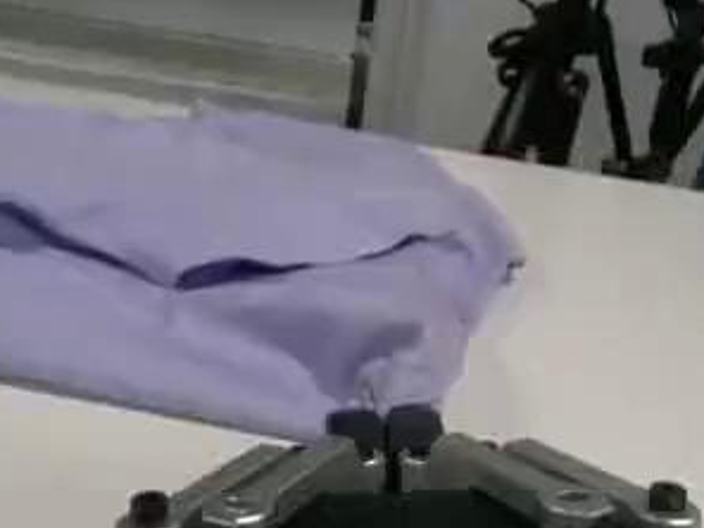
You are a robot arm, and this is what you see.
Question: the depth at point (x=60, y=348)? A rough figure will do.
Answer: 26 centimetres.

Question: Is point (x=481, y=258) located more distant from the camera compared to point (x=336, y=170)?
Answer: No.

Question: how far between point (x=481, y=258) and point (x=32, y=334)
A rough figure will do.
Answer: 19 centimetres.

